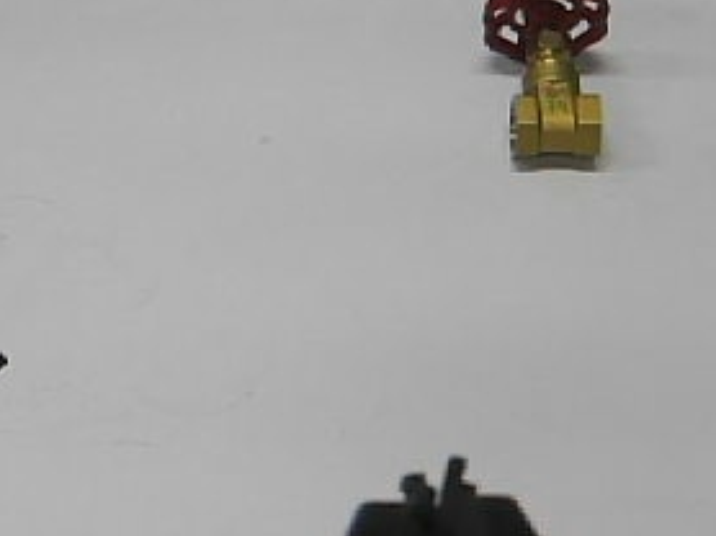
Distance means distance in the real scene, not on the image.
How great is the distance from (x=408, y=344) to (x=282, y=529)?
8.2 centimetres

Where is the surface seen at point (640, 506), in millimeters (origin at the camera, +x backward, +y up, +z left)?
(-387, -74, -88)

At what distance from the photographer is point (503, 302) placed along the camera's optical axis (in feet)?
1.456

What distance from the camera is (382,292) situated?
449 mm

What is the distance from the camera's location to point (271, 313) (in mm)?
443

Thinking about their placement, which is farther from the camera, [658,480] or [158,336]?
[158,336]

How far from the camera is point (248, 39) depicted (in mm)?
543

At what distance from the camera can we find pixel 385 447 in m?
0.405

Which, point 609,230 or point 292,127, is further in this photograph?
point 292,127

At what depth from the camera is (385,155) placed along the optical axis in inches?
19.51

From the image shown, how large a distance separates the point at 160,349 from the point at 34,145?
0.117 metres

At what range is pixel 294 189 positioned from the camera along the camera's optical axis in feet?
1.586

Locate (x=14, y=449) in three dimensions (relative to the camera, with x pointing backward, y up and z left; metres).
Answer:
(-0.406, -0.057, 0.108)

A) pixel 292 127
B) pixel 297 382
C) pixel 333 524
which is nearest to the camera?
pixel 333 524

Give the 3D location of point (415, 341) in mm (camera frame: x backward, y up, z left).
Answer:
(-433, -25, -20)

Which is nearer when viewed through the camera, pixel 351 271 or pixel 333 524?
pixel 333 524

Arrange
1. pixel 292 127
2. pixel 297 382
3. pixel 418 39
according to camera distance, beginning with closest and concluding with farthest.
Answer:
pixel 297 382, pixel 292 127, pixel 418 39

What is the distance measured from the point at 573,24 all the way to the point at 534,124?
2.19 inches

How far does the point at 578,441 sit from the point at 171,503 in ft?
0.427

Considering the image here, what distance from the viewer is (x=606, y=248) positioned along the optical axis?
46.0cm

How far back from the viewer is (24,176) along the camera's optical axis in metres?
0.489

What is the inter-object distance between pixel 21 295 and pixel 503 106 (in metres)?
0.202

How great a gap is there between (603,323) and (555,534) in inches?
3.41
